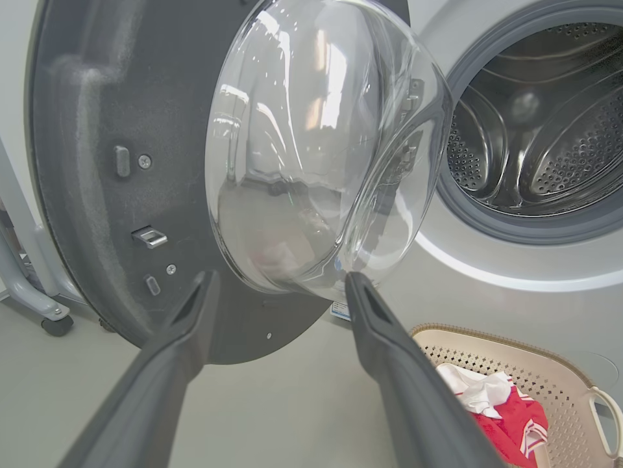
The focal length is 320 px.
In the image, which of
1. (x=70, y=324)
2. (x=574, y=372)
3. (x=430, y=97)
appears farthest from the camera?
(x=70, y=324)

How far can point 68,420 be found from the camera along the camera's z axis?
0.51m

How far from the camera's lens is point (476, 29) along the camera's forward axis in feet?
1.30

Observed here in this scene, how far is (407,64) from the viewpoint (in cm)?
25.7

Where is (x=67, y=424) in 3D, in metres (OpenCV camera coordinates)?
(-0.420, 0.330, 0.506)

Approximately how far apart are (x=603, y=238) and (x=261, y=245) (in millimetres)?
499

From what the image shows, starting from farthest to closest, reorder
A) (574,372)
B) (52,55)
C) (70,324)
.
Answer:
(70,324), (574,372), (52,55)

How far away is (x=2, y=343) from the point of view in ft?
2.10

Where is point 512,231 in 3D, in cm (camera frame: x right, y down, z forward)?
(30.9, -0.3, 50.3)

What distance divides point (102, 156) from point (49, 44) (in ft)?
0.16

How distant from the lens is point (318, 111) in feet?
0.72

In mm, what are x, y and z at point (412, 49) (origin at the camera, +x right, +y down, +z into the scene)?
(83, -150, 257)

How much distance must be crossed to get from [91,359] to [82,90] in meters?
0.69

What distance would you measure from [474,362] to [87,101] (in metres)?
0.64

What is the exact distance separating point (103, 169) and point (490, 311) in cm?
60.6

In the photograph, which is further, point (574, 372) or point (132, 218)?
point (574, 372)

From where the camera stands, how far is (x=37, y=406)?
0.53 metres

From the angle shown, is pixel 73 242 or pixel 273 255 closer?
pixel 73 242

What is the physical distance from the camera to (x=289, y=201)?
0.22m

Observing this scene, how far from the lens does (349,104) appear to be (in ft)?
0.76

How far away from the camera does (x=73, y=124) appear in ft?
0.42

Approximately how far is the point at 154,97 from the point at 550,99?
77.0 cm
